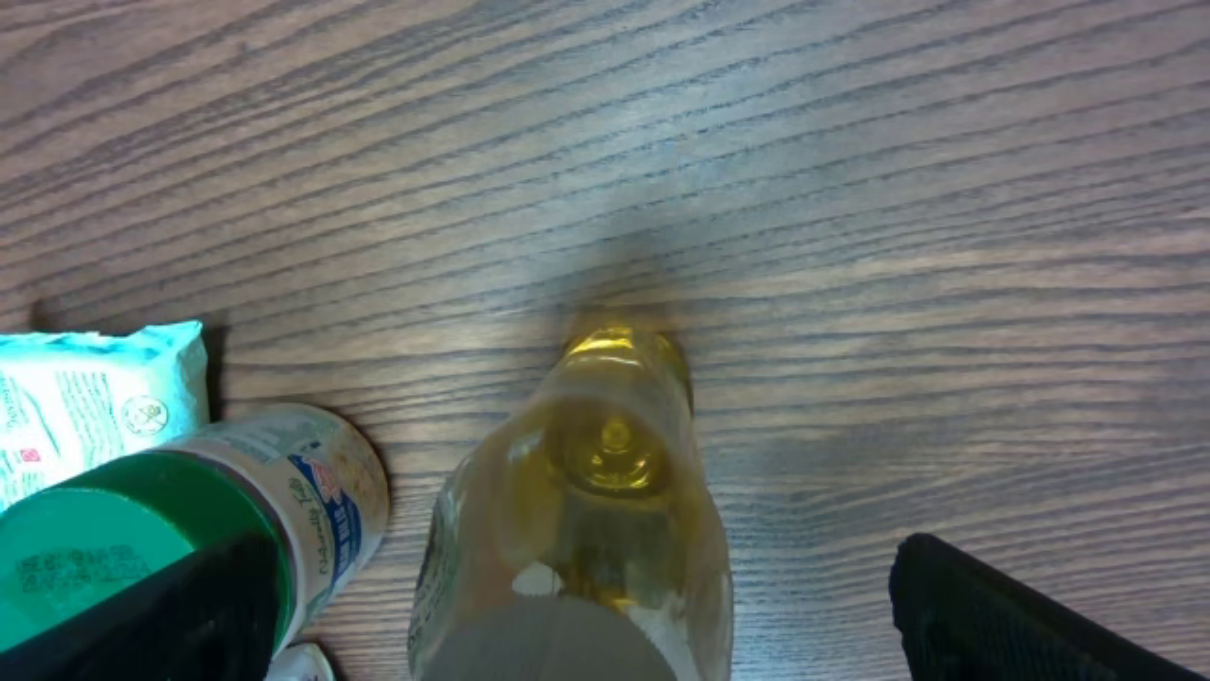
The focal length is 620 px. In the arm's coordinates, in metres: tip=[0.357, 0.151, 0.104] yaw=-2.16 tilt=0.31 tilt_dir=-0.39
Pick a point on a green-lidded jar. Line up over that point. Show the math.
Green-lidded jar: pixel (154, 507)
Going straight down, the gripper lands at: (623, 402)
Error right in the image ~ -0.099 m
Error up in the image ~ -0.007 m
Image right, in the arm's axes = (cos(yaw), sin(yaw)) = (cos(-2.16), sin(-2.16)) = (-0.556, -0.831)
Image up, in the arm's axes = (-sin(yaw), cos(yaw)) = (0.831, -0.556)
Move = error right * image right + error up * image up = -0.099 * (-0.556, -0.831) + (-0.007) * (0.831, -0.556) = (0.049, 0.086) m
Target = tip + move = (0.357, 0.151) + (0.049, 0.086) = (0.406, 0.237) m
Distance to move = sqrt(0.049**2 + 0.086**2) = 0.099 m
Lined up already (within 0.02 m)? 0.099 >= 0.02, so no
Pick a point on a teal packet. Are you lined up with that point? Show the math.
Teal packet: pixel (103, 394)
Going straight down, the gripper lands at: (623, 402)
Error right in the image ~ -0.163 m
Error up in the image ~ 0.006 m
Image right, in the arm's axes = (cos(yaw), sin(yaw)) = (cos(-2.16), sin(-2.16)) = (-0.556, -0.831)
Image up, in the arm's axes = (-sin(yaw), cos(yaw)) = (0.831, -0.556)
Move = error right * image right + error up * image up = -0.163 * (-0.556, -0.831) + 0.006 * (0.831, -0.556) = (0.096, 0.132) m
Target = tip + move = (0.357, 0.151) + (0.096, 0.132) = (0.453, 0.283) m
Distance to move = sqrt(0.096**2 + 0.132**2) = 0.163 m
Lined up (within 0.02 m)? 0.163 >= 0.02, so no
